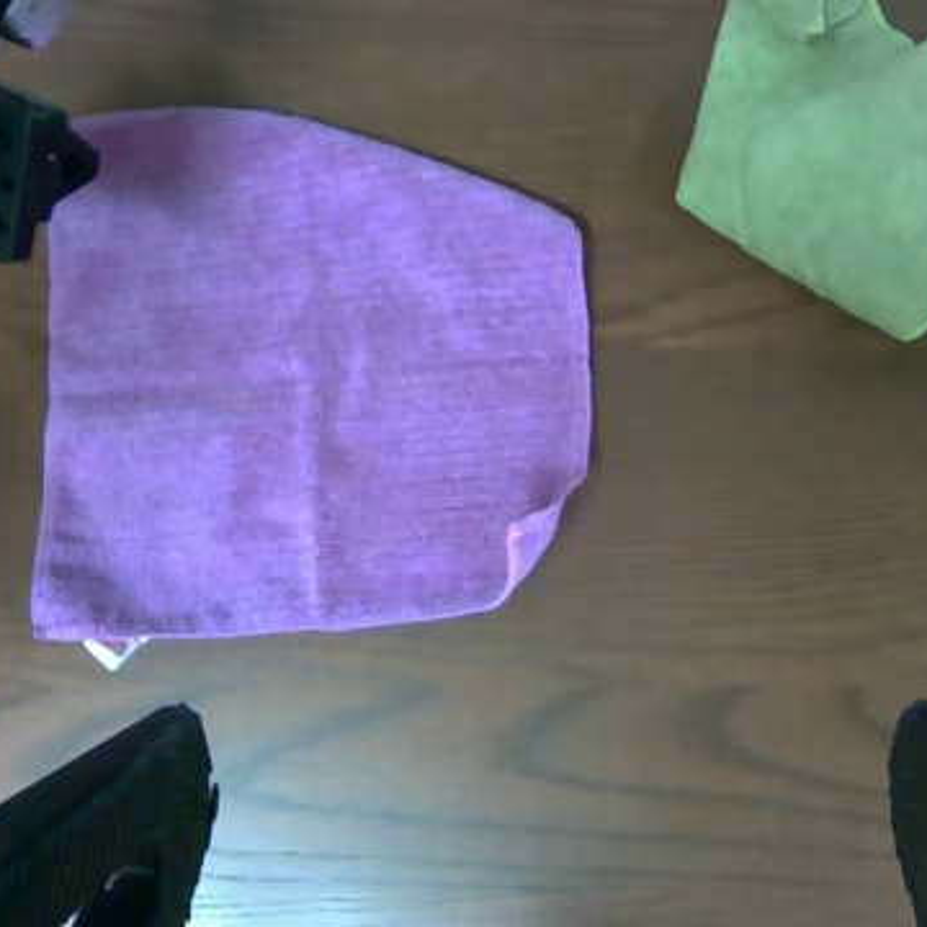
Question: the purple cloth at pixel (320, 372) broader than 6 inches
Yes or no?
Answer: Yes.

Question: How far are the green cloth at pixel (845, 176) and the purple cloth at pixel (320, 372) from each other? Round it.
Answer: 12 inches.

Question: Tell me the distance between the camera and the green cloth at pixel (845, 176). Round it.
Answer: 18 inches.

